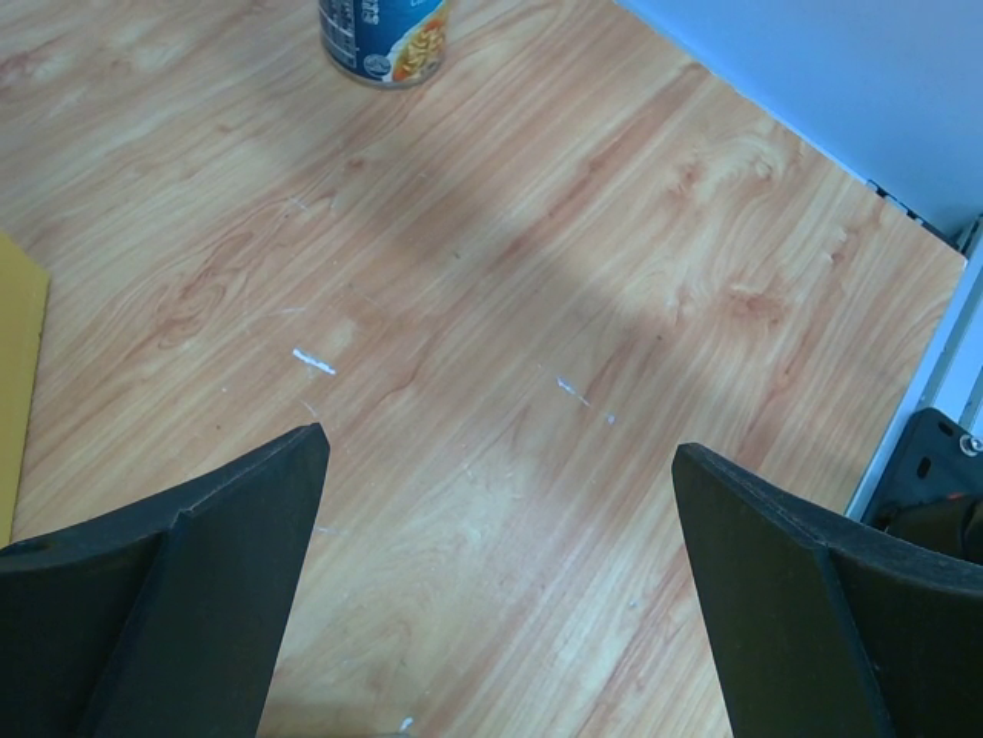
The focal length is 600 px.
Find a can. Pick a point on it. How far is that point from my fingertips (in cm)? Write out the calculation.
Where the fingertips would meet: at (497, 449), depth ~ 14.9 cm
Can: at (387, 42), depth ~ 36.7 cm
Forward = object depth - fingertip depth = 36.7 - 14.9 = 21.8 cm
Right of the fingertips ~ -6.9 cm
Down from the fingertips ~ -22.3 cm
Straight-line distance = sqrt(forward**2 + right**2 + down**2) = sqrt(21.8**2 + (-6.9)**2 + (-22.3)**2) = 31.9 cm
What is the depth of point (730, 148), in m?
0.442
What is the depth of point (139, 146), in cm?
35.4
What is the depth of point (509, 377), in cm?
34.8
